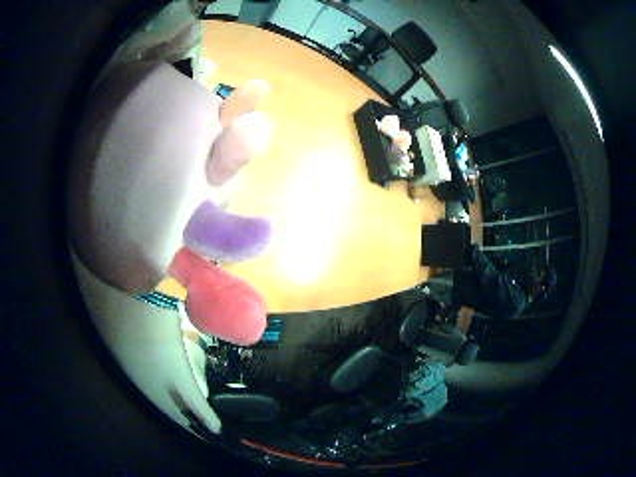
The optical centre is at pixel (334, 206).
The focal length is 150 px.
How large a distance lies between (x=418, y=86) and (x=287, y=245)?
3250 millimetres

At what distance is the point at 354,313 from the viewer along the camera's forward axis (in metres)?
1.41

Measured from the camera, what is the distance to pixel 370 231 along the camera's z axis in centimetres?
67.0

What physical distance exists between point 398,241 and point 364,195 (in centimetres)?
33.5

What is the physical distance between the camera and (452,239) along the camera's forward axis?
0.72m

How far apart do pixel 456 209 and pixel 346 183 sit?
132.7 cm

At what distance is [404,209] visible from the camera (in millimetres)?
840

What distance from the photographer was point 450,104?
104.3 centimetres

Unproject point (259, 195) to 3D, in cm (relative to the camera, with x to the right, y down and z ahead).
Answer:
(-24.6, -2.2, 44.7)

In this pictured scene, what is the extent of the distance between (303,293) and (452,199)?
1.26m

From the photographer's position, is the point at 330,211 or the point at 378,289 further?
the point at 378,289

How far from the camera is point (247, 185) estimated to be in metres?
0.43

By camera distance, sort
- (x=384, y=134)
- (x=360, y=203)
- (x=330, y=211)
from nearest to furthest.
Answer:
(x=330, y=211) → (x=360, y=203) → (x=384, y=134)

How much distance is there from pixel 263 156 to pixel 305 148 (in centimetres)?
16.6

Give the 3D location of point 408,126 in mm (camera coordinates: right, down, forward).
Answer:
(465, -489, 833)

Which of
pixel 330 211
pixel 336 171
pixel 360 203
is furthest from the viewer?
pixel 360 203

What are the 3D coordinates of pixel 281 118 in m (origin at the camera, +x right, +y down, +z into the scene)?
(-0.217, -0.334, 0.523)

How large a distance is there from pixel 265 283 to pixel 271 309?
9.5 cm

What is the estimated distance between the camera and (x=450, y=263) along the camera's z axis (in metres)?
0.69

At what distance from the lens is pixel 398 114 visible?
31.16 inches

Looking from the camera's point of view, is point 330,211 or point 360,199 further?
point 360,199

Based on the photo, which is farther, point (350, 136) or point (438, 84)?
point (438, 84)

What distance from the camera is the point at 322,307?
492 mm
